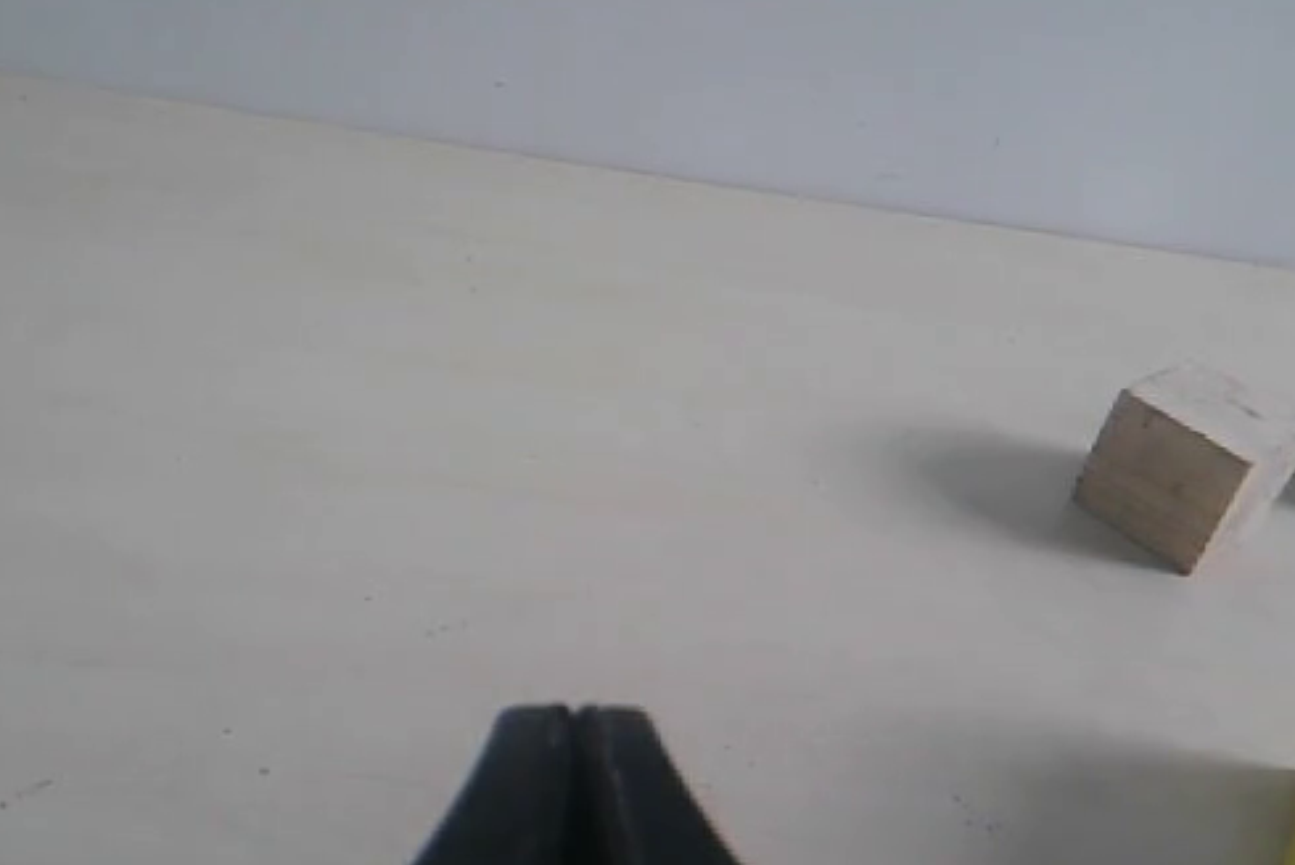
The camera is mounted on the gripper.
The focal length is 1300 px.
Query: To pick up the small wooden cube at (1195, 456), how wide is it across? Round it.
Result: ~6 cm
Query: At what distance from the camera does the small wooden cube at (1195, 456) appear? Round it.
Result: ~44 cm
